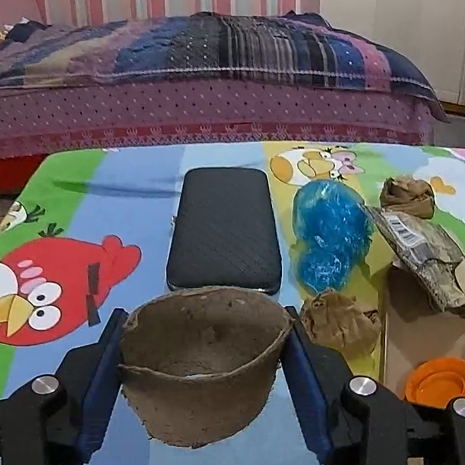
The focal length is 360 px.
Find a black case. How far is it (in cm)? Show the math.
Location: (226, 230)
Endpoints: (174, 226), (277, 232)
Apparent size = sqrt((277 - 174)^2 + (232 - 226)^2) = 103 px
True size ≈ 8.1 cm
Depth = focal length * true size / apparent size = 360 * 8.1 / 103 = 28.3 cm
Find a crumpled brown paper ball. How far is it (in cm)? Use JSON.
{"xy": [340, 324], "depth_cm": 18.2}
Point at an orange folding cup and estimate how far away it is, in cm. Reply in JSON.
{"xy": [440, 380], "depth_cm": 15.5}
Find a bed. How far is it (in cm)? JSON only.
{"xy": [156, 90], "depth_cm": 101.2}
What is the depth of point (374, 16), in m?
1.938
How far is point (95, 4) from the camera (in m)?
2.514
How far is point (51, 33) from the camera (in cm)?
215.7
